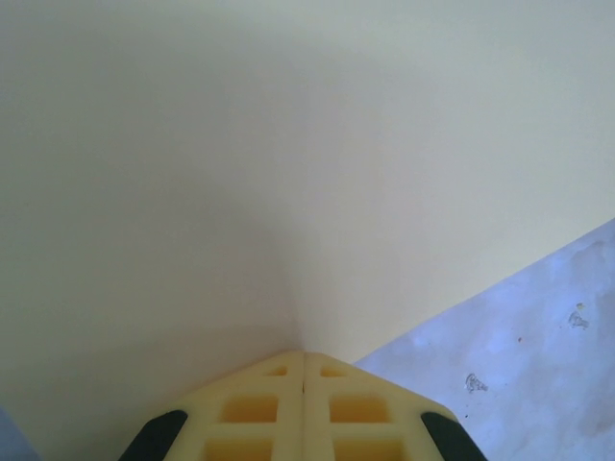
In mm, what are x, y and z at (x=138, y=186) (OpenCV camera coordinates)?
(-31, -9, 72)

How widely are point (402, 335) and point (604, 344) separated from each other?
0.109 m

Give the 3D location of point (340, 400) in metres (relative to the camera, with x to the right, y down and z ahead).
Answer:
(0.007, 0.031, 0.071)

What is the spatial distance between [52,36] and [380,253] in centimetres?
8.1

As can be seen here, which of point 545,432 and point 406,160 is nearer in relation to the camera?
point 406,160

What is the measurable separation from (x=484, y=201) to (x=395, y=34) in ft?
0.175

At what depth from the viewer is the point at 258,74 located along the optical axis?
0.078 metres

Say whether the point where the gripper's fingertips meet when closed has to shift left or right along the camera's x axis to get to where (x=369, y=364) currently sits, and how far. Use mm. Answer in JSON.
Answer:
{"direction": "right", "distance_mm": 18}

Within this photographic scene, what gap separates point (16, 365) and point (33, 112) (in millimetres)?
46

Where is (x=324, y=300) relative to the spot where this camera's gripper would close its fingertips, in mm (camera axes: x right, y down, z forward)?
(5, -18, 1)

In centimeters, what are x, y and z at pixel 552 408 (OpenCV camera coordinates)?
(9.9, 6.9, 14.8)

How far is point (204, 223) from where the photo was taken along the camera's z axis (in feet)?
0.258

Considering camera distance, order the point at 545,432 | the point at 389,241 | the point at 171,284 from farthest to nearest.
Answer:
the point at 545,432 > the point at 389,241 > the point at 171,284

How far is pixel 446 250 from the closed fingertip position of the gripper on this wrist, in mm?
52

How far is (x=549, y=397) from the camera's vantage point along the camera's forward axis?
0.145 metres

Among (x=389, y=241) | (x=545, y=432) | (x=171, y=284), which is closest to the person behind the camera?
(x=171, y=284)

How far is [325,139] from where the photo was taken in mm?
87

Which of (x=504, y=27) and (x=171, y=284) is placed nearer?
(x=171, y=284)

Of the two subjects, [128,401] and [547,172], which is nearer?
[128,401]

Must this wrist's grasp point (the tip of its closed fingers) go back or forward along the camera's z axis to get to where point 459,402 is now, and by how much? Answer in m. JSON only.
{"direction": "forward", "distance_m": 0.030}

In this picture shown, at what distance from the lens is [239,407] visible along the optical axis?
72 millimetres

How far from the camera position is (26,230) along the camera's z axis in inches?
2.60

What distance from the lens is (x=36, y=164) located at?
0.065 m

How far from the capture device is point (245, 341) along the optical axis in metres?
0.088

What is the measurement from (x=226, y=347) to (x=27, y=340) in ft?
0.125

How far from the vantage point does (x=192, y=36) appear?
71 millimetres
